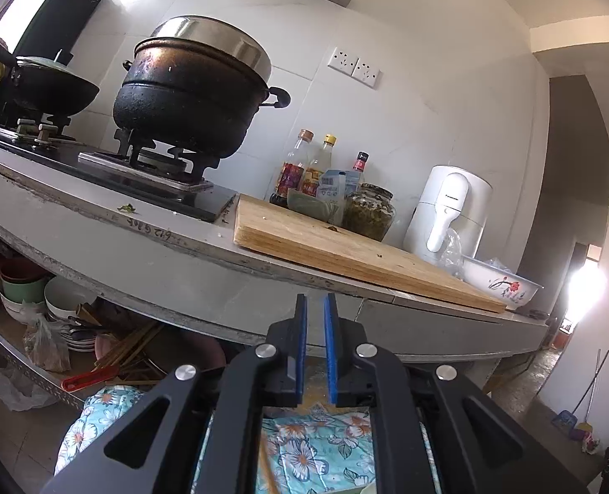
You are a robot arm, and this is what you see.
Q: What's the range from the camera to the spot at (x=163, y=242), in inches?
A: 7.0 in
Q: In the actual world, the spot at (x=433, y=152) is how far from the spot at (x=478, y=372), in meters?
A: 0.756 m
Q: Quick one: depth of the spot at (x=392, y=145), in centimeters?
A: 78.3 cm
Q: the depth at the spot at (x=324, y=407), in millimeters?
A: 447 mm
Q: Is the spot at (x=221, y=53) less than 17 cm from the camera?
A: no
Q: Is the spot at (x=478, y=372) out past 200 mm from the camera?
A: yes
